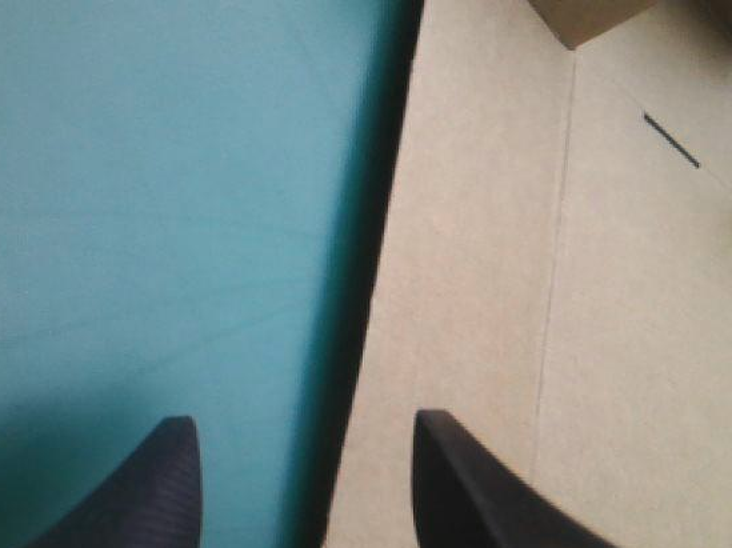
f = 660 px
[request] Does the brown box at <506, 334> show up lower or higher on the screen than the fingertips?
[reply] higher
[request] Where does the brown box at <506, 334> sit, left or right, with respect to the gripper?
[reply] right
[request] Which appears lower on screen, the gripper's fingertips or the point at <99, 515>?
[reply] the point at <99, 515>
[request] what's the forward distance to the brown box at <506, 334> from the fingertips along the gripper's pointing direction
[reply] 5 in
